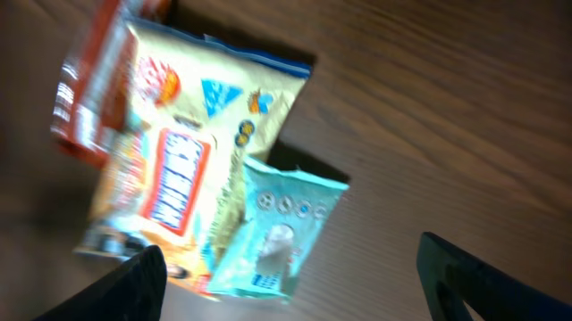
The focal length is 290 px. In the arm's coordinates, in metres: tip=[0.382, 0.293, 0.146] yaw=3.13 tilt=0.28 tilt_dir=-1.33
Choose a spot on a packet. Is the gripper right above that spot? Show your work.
Packet: at (292, 197)
Spot straight below the gripper: (296, 177)
Gap right in the image ≈ -0.002 m
Gap up in the image ≈ -0.015 m
Image right, in the arm's axes = (cos(yaw), sin(yaw)) = (cos(3.13), sin(3.13)) = (-1.000, 0.012)
Image up, in the arm's axes = (-sin(yaw), cos(yaw)) = (-0.012, -1.000)
Move = gap right × image right + gap up × image up = -0.002 × (-1.000, 0.012) + (-0.015) × (-0.012, -1.000) = (0.002, 0.015) m
New position = tip + move = (0.382, 0.293) + (0.002, 0.015) = (0.384, 0.308) m
Distance to move = √(0.002² + 0.015²) = 0.015 m
Lined up (within 0.02 m)? 0.015 < 0.02, so yes
